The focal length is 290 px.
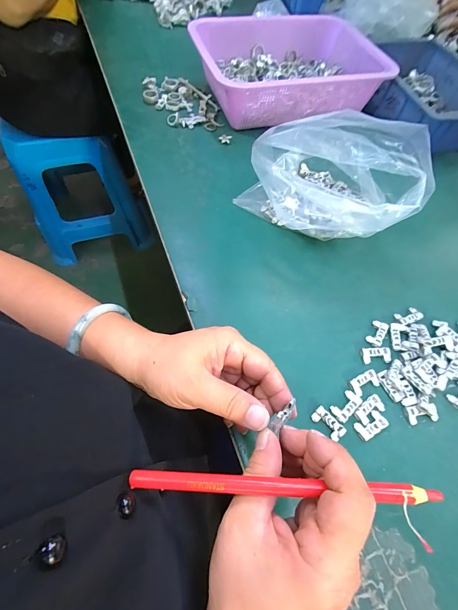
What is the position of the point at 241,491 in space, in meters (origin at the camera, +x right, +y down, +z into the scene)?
(0.007, 0.103, 0.160)

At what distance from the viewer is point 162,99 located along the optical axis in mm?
500

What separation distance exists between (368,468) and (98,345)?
25.1 centimetres

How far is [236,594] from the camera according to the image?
5.48 inches

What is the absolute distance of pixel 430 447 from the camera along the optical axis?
0.871ft

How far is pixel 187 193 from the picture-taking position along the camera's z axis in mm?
403

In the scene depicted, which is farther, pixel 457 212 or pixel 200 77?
pixel 200 77

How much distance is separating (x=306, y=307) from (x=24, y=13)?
0.767 meters

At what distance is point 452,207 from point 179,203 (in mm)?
405

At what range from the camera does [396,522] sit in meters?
0.236

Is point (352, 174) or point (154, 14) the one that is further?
point (154, 14)

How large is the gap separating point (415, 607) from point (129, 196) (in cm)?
125.0

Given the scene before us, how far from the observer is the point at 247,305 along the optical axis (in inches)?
12.75

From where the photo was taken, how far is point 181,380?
0.630 ft

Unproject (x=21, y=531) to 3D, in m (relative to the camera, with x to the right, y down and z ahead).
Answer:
(-0.080, 0.088, 0.112)

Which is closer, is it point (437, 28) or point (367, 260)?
point (367, 260)

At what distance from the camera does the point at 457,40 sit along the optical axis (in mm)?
661

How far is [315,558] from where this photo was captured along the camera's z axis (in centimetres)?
13.0

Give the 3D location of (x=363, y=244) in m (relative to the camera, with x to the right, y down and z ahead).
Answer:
(0.180, -0.081, 0.386)

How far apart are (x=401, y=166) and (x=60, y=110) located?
0.896m

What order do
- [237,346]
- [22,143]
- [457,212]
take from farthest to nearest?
[22,143], [457,212], [237,346]

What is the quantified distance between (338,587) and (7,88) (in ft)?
3.612

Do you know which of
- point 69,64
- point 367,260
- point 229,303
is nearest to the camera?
point 229,303
